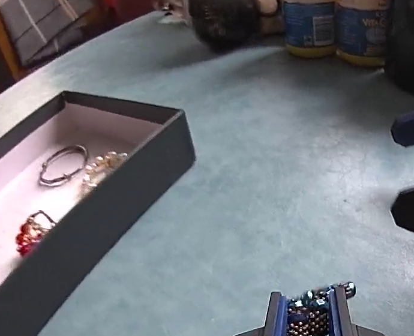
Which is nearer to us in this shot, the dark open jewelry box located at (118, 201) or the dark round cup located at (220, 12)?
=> The dark open jewelry box
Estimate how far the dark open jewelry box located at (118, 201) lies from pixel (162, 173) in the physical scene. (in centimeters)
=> 3.8 centimeters
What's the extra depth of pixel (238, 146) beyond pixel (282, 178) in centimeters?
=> 3.9 centimeters
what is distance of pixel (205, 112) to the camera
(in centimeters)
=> 32.0 centimeters
